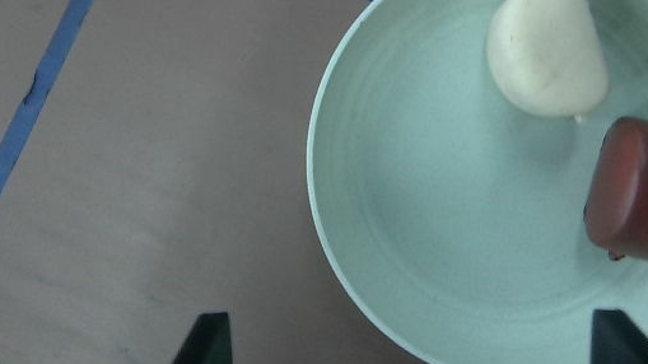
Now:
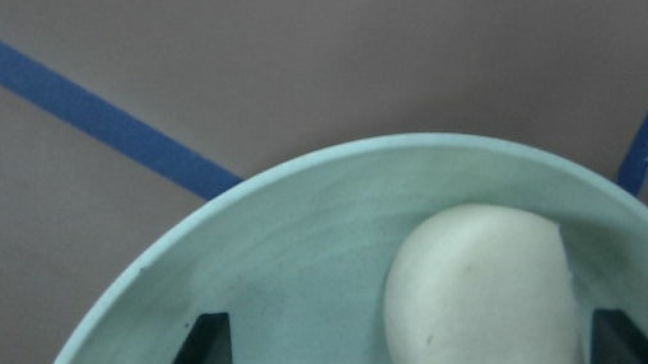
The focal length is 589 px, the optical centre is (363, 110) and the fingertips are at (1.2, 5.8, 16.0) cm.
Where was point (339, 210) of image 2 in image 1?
[454, 1]
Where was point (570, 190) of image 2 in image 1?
out of view
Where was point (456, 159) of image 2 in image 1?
out of view
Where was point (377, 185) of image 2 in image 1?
out of view
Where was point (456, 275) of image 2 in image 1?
[522, 5]
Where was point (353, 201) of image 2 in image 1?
out of view
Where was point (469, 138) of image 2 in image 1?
out of view
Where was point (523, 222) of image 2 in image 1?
out of view
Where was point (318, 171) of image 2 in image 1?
out of view
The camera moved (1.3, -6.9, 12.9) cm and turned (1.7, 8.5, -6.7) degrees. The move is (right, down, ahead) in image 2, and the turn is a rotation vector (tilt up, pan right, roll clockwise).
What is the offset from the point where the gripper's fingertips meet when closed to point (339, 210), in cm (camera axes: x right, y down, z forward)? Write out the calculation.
Same point in image 1: (454, 1)
Lens distortion: small
Corrected for the turn = (454, 1) rotated by (-1.7, -8.5, 6.7) degrees = (377, 26)
Shift in y = 26 - 210 = -184 px
Pixels from centre = 26 - 110 = -84 px
Depth = (focal length × move down - pixels from centre × move ahead) / shift = (589 × (-6.9) - (-84) × 12.9) / (-184) = (-4064.1 - (-1083.6)) / (-184) = -2980.5 / (-184) = 16.2 cm
Right of the camera = (x - centre x) × depth / focal length = (339 - 363) × 16.2 / 589 = -0.7 cm
Down from the camera = (y - centre y) × depth / focal length = (210 - 110) × 16.2 / 589 = 2.8 cm
From the fingertips = (right, down, depth) - fingertips = (-0.7, 2.8, 16.2) - (1.2, 5.8, 16.0) = (-1.9, -3.0, 0.2) cm
Between the fingers? no
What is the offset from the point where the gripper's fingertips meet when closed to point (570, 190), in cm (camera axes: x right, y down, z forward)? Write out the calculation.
Same point in image 1: out of view, so can't triangulate
Depth by eye ≈ 15.8 cm
Right of the camera = (x - centre x) × depth / focal length = (570 - 363) × 15.8 / 589 = 5.6 cm
Down from the camera = (y - centre y) × depth / focal length = (190 - 110) × 15.8 / 589 = 2.1 cm
From the fingertips = (right, down, depth) - fingertips = (5.6, 2.1, 15.8) - (1.2, 5.8, 16.0) = (4.4, -3.7, -0.2) cm
Between the fingers? no
